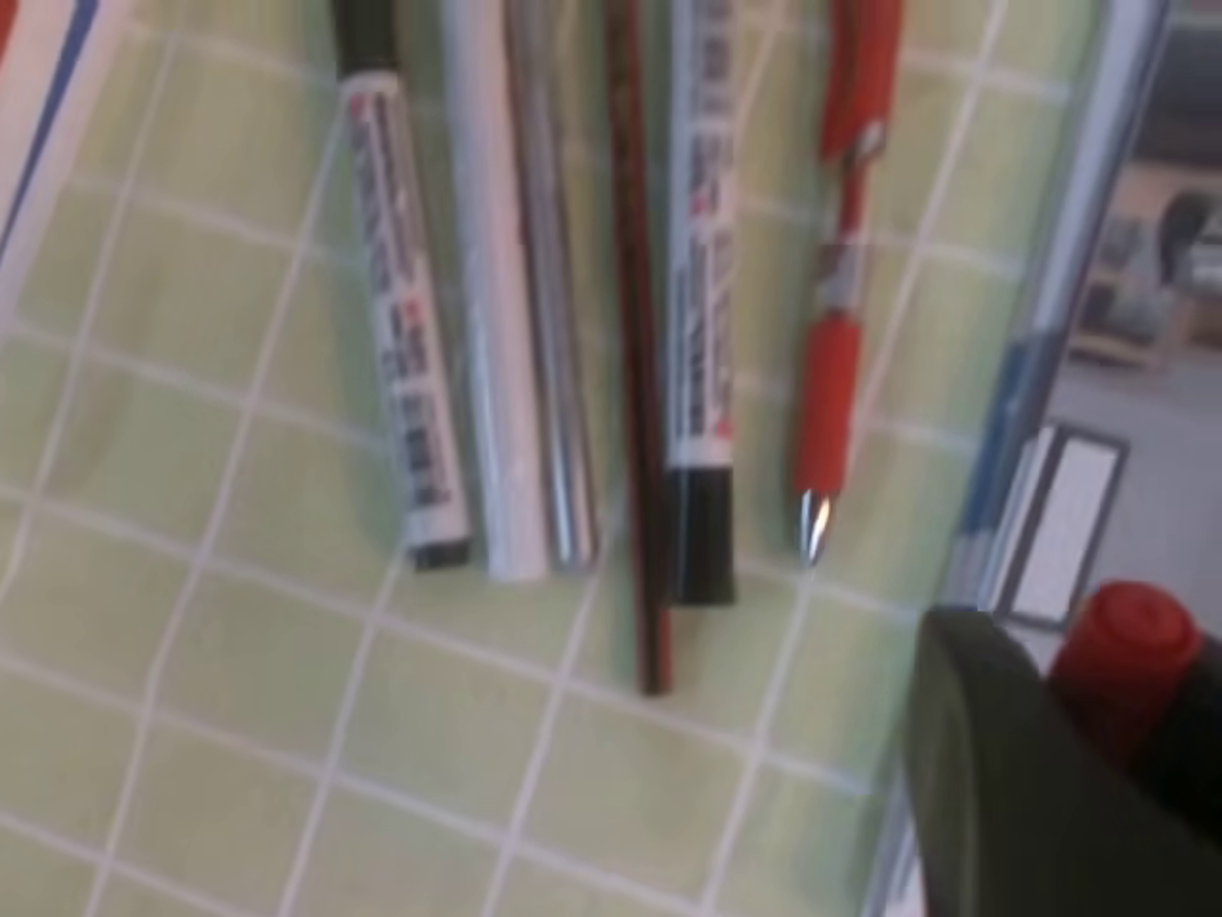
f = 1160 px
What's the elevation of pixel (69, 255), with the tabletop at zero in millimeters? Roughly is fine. 0
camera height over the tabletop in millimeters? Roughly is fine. 268
